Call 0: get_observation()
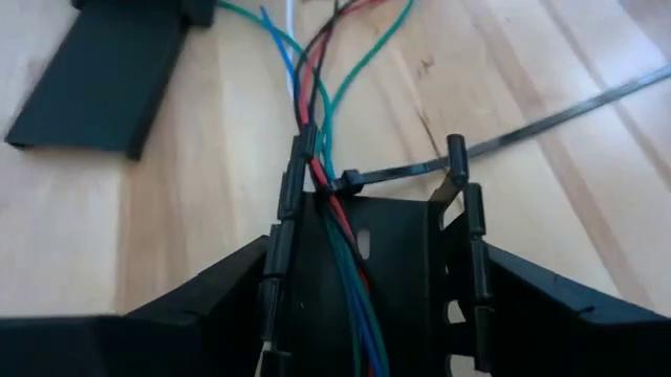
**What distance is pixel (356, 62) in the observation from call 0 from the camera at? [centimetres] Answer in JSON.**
{"answer_cm": 17.6}

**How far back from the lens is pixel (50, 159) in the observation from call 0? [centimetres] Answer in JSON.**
{"answer_cm": 14.9}

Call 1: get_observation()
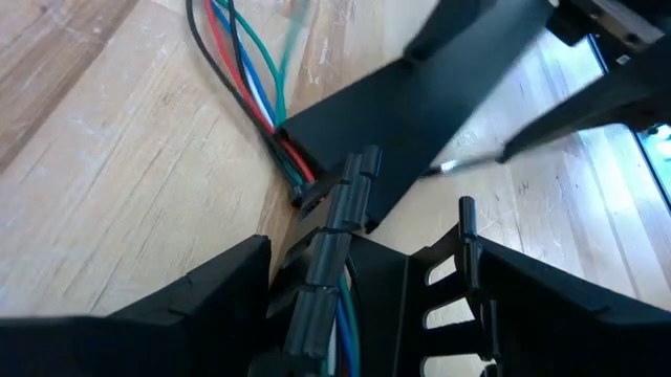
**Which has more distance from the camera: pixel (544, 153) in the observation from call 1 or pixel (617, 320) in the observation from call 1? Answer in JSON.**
{"answer": "pixel (544, 153) in the observation from call 1"}

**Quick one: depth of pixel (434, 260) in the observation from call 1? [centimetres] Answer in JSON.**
{"answer_cm": 11.7}

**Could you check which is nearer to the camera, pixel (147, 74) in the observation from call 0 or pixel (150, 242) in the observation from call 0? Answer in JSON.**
{"answer": "pixel (150, 242) in the observation from call 0"}

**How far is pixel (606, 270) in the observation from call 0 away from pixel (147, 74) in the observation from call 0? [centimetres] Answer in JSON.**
{"answer_cm": 22.7}

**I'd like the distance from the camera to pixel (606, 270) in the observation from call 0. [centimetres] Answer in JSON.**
{"answer_cm": 14.2}

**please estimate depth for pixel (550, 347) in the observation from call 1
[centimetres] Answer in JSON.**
{"answer_cm": 6.7}

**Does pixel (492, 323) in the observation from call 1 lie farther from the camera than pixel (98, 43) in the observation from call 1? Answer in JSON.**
{"answer": false}

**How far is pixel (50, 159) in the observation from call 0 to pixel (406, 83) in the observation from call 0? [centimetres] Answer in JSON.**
{"answer_cm": 16.7}

